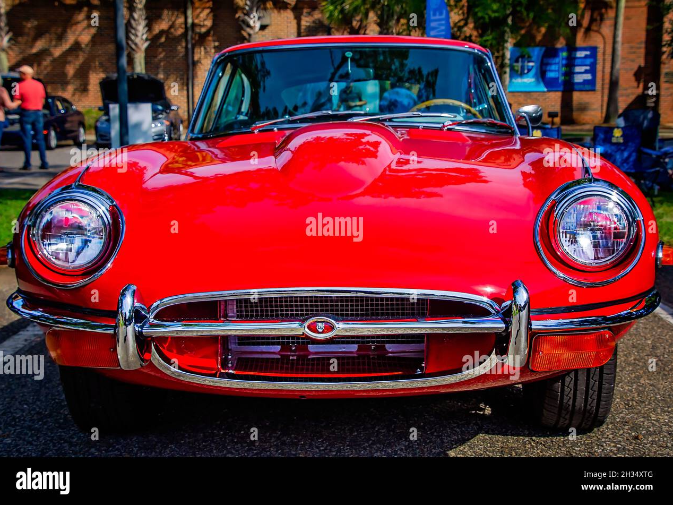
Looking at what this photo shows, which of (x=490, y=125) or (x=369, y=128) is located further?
(x=490, y=125)

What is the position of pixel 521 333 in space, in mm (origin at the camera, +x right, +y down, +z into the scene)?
(535, 233, 2041)

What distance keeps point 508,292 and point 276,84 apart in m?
1.83

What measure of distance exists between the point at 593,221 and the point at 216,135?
69.9 inches

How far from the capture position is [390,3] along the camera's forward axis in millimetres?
11862

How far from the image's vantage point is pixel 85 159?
2.78 metres

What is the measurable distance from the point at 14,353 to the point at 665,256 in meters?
2.99

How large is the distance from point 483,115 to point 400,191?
1360 mm

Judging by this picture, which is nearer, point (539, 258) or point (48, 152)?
point (539, 258)

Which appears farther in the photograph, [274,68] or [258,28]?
[258,28]

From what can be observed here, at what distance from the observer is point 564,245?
6.92 ft

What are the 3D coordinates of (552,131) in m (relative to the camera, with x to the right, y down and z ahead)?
(2.81, -1.57, 9.16)

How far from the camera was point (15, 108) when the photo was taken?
38.2 ft

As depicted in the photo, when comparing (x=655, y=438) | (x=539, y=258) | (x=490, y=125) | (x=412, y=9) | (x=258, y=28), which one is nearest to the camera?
(x=539, y=258)

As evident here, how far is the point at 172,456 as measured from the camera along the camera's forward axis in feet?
7.71

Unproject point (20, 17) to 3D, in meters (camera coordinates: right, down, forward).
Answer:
(-11.32, -8.42, 25.22)

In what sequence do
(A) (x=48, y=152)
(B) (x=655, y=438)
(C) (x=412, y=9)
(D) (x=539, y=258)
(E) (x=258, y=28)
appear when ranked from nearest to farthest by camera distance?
(D) (x=539, y=258), (B) (x=655, y=438), (C) (x=412, y=9), (A) (x=48, y=152), (E) (x=258, y=28)

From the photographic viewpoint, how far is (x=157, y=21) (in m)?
25.1

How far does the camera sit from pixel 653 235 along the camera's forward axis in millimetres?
2196

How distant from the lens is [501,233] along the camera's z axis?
212cm

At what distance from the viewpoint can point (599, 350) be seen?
2.16 meters

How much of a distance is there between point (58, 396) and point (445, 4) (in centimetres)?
744

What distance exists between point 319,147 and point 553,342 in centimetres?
99
